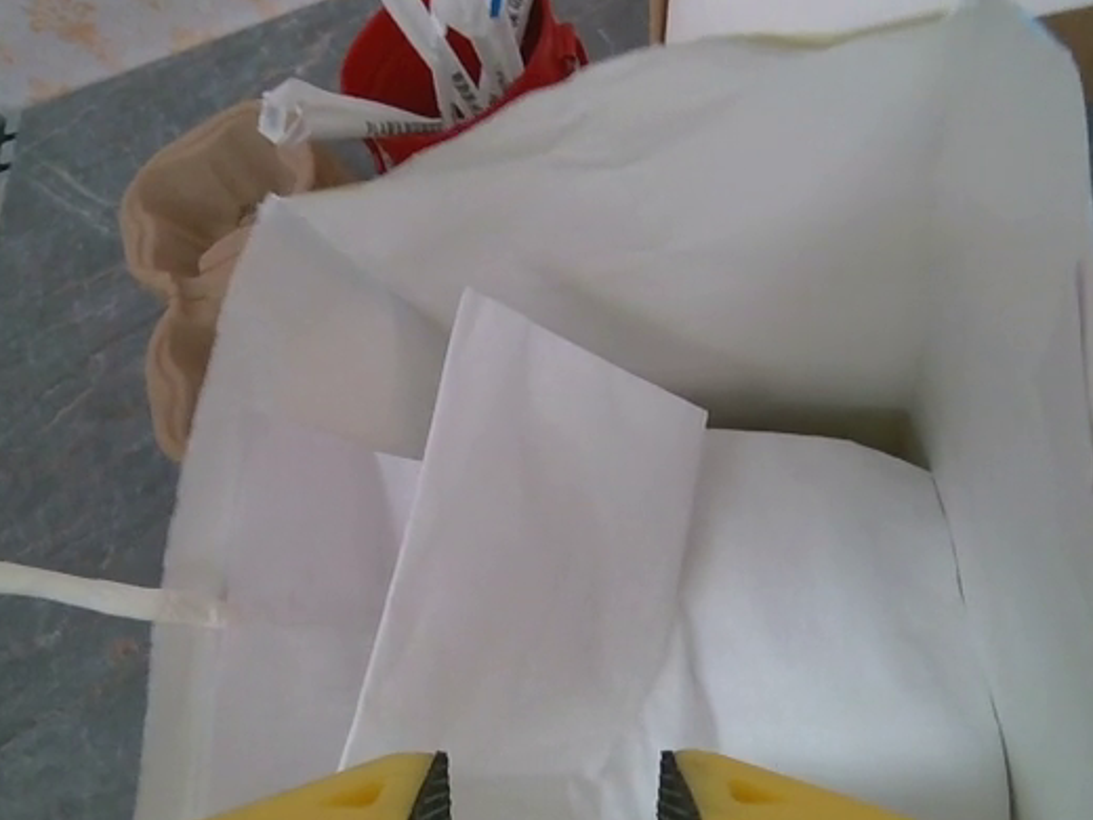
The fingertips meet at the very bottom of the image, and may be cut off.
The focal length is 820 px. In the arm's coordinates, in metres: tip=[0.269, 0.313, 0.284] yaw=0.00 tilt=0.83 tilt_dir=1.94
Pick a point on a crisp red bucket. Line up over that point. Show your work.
Crisp red bucket: pixel (385, 70)
Going straight down, the gripper lands at: (796, 750)
Error right in the picture ~ -0.147 m
Error up in the picture ~ 0.299 m
Picture right, in the arm's axes = (cos(yaw), sin(yaw)) = (cos(0.00), sin(0.00)) = (1.000, 0.000)
Picture up, in the arm's axes = (-sin(yaw), cos(yaw)) = (0.000, 1.000)
Move = error right * picture right + error up * picture up = -0.147 * (1.000, 0.000) + 0.299 * (0.000, 1.000) = (-0.147, 0.299) m
Target = tip + move = (0.269, 0.313) + (-0.147, 0.299) = (0.122, 0.612) m
Length of the move = sqrt((-0.147)**2 + 0.299**2) = 0.333 m
Lined up to begin with (within 0.02 m)? 0.333 >= 0.02, so no
